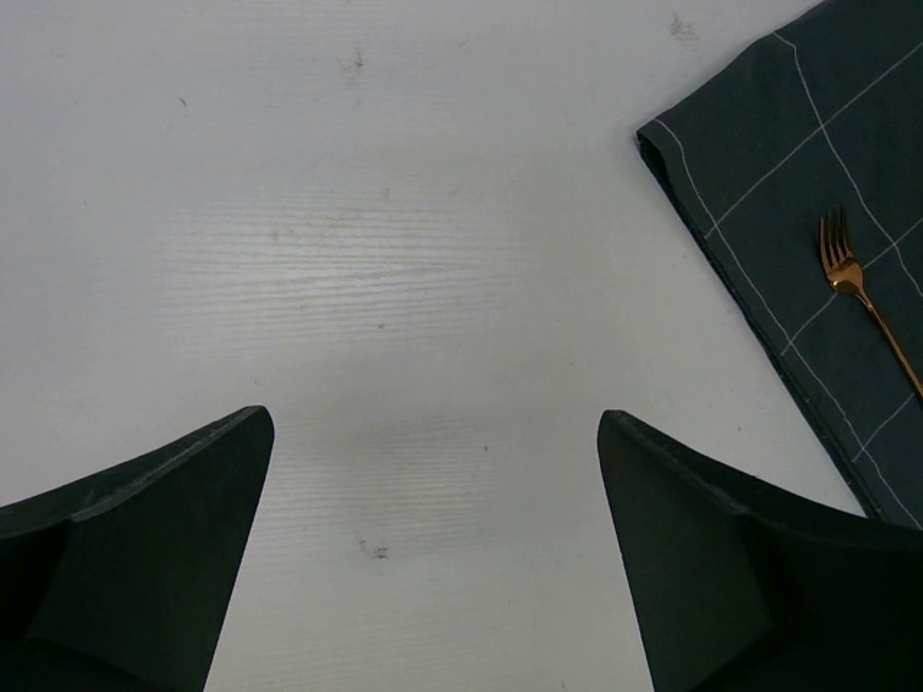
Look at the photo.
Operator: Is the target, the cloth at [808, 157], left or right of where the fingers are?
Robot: right
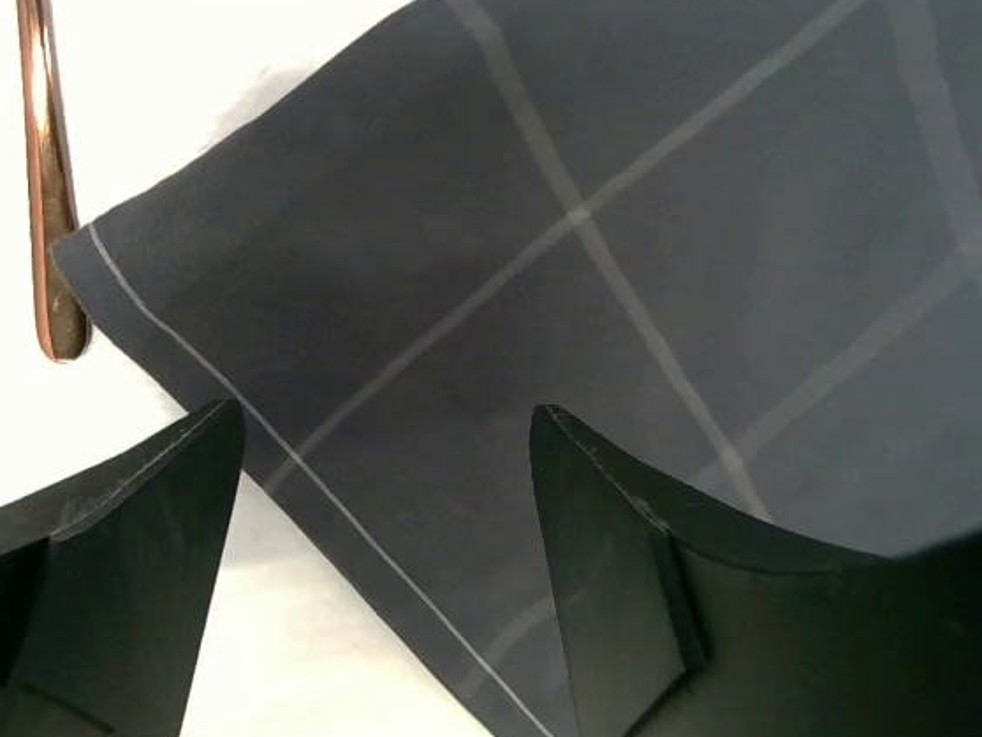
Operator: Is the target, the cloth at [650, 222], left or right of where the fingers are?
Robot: right
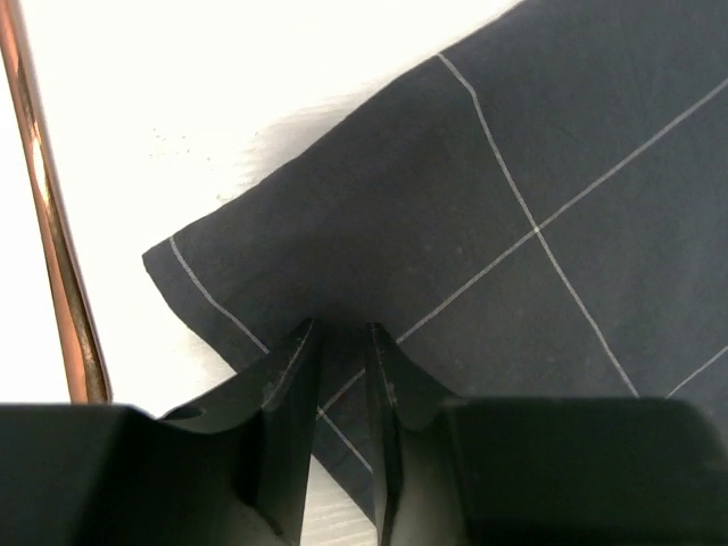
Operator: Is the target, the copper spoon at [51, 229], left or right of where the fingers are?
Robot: left
